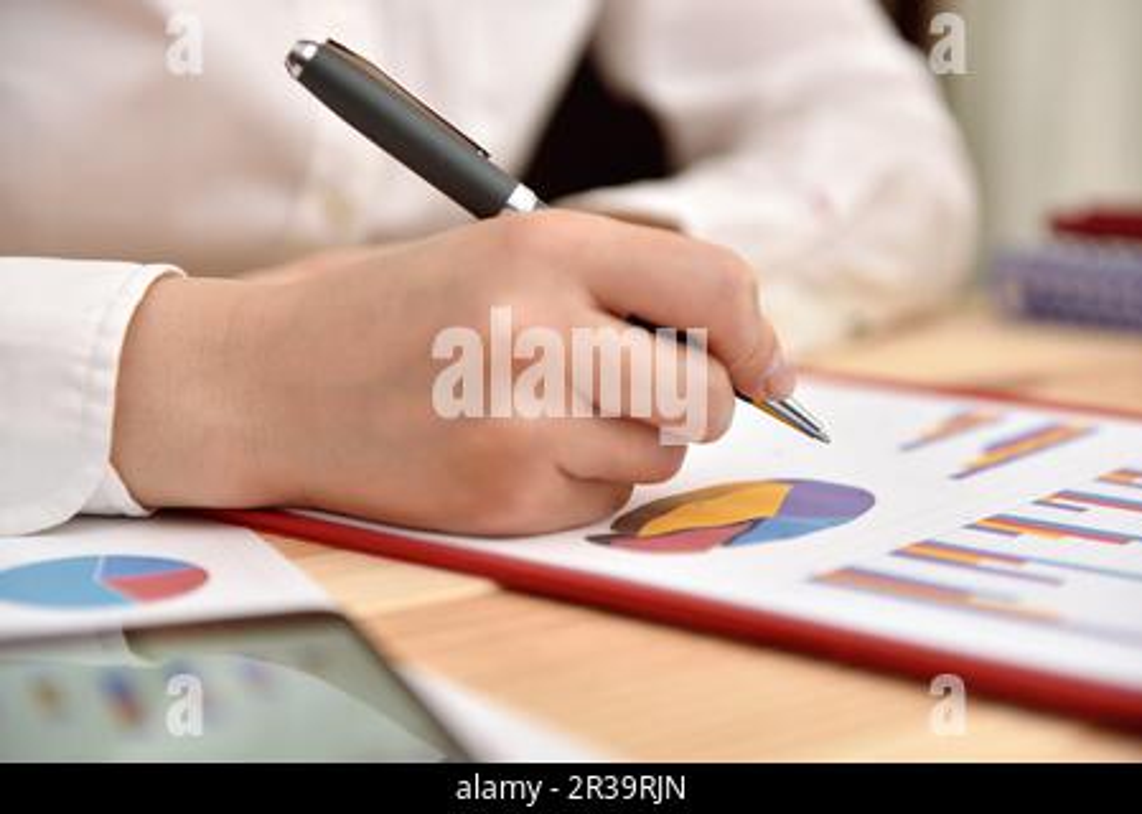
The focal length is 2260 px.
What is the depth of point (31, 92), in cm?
55.1
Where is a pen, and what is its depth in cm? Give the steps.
Location: (438, 153)
Endpoints: (296, 47), (825, 438)
Size in the image = √((825 − 296)² + (438 − 47)²) = 658 px
Actual size ≈ 12.6 cm
Depth = focal length × actual size / size in the image = 2260 × 12.6 / 658 = 43.3 cm
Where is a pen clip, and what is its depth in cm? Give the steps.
Location: (405, 95)
Endpoints: (326, 39), (489, 156)
Size in the image = √((489 − 326)² + (156 − 39)²) = 201 px
Actual size ≈ 3.8 cm
Depth = focal length × actual size / size in the image = 2260 × 3.8 / 201 = 42.7 cm
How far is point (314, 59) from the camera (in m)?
0.423
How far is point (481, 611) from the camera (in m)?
0.378
